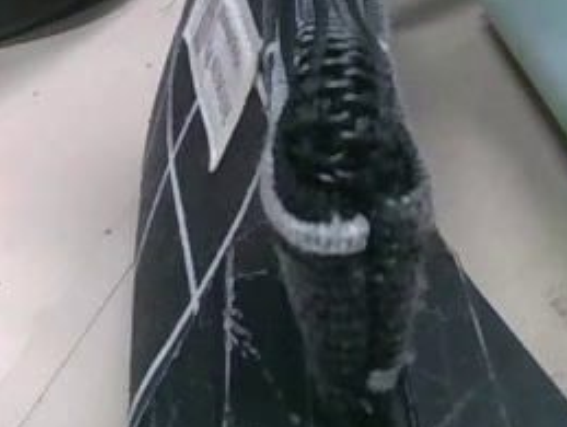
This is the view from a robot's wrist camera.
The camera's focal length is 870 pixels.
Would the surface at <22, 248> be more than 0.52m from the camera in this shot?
no

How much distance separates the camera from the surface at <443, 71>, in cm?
Somewhere near 22.7cm.

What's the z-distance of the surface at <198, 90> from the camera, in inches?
The surface at <198, 90> sits about 5.8in away.

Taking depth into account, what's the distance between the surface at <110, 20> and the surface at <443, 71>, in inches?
I get 8.1in.

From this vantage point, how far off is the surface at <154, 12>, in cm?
Its depth is about 37.0cm.

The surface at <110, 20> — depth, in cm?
The camera is 38.9cm from the surface at <110, 20>.

